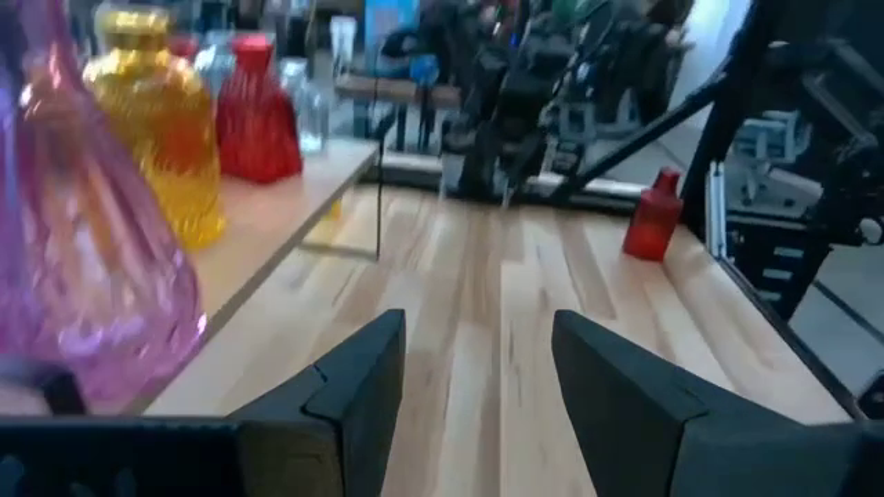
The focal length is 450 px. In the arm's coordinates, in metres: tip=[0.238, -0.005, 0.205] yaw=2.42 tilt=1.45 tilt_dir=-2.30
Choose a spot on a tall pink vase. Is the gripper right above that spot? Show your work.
Tall pink vase: pixel (102, 316)
Spot straight below the gripper: below the image
Offset right in the image ~ -0.131 m
Offset up in the image ~ 0.042 m
Image right, in the arm's axes = (cos(yaw), sin(yaw)) = (cos(2.42), sin(2.42)) = (-0.751, 0.661)
Image up, in the arm's axes = (-sin(yaw), cos(yaw)) = (-0.661, -0.751)
Move = offset right * image right + offset up * image up = -0.131 * (-0.751, 0.661) + 0.042 * (-0.661, -0.751) = (0.071, -0.118) m
Goal = tip + move = (0.238, -0.005) + (0.071, -0.118) = (0.309, -0.123) m
Distance to move = sqrt(0.071**2 + (-0.118)**2) = 0.138 m
Lined up (within 0.02 m)? 0.138 >= 0.02, so no
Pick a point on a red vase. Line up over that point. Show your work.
Red vase: pixel (258, 149)
Spot straight below the gripper: below the image
Offset right in the image ~ -0.159 m
Offset up in the image ~ 0.270 m
Image right, in the arm's axes = (cos(yaw), sin(yaw)) = (cos(2.42), sin(2.42)) = (-0.751, 0.661)
Image up, in the arm's axes = (-sin(yaw), cos(yaw)) = (-0.661, -0.751)
Move = offset right * image right + offset up * image up = -0.159 * (-0.751, 0.661) + 0.270 * (-0.661, -0.751) = (-0.059, -0.308) m
Goal = tip + move = (0.238, -0.005) + (-0.059, -0.308) = (0.179, -0.313) m
Distance to move = sqrt((-0.059)**2 + (-0.308)**2) = 0.314 m
Lined up already (within 0.02 m)? 0.314 >= 0.02, so no
